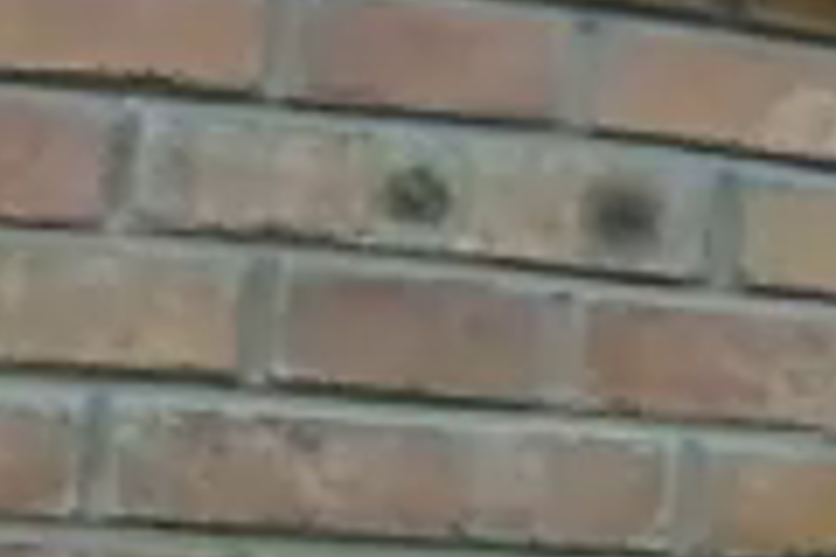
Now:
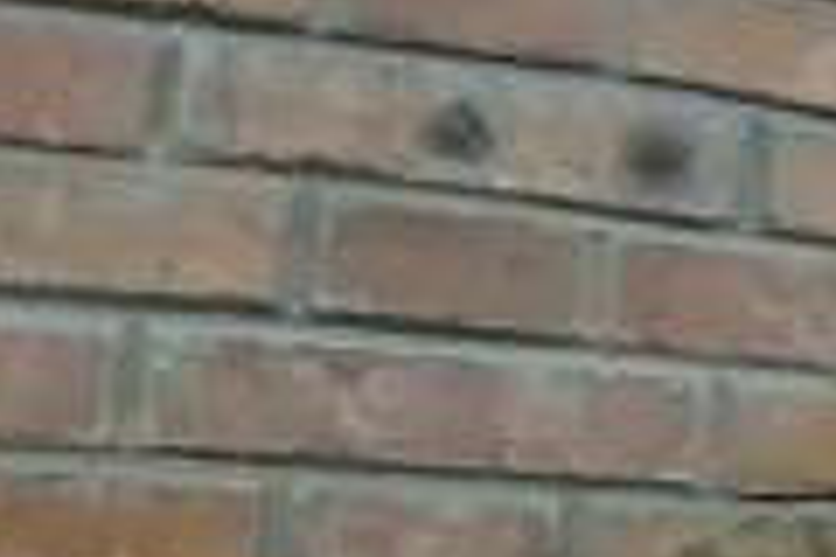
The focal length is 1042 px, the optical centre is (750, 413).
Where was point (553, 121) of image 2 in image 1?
[513, 181]
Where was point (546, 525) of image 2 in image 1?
out of view
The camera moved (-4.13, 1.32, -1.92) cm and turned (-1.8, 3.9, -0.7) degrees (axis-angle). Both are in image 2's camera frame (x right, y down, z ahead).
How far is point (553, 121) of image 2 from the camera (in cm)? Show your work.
In image 1: (513, 181)
Lens distortion: small
With the camera's turn undone = (513, 181) rotated by (1.8, -3.9, 0.7) degrees = (438, 138)
Parallax in x = 438 - 553 = -115 px
Pixels from centre = 438 - 750 = -312 px
Depth = (focal length * move right - pixels from centre * move ahead) / parallax = (1042 * (-4.13) - (-312) * (-1.92)) / (-115) = (-4303.46 - 599.04) / (-115) = -4902.5 / (-115) = 42.6 cm
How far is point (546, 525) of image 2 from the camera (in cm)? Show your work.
In image 1: out of view, so can't triangulate
Estimated depth ~ 44.2 cm
